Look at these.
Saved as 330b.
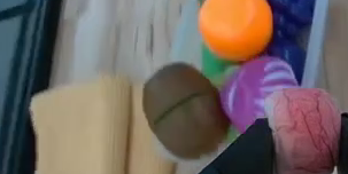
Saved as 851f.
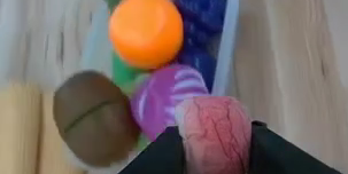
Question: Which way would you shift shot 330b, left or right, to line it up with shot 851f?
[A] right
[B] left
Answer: [B] left

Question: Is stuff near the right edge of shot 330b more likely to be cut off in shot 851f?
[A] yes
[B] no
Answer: [B] no

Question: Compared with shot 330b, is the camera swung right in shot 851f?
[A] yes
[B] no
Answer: [A] yes

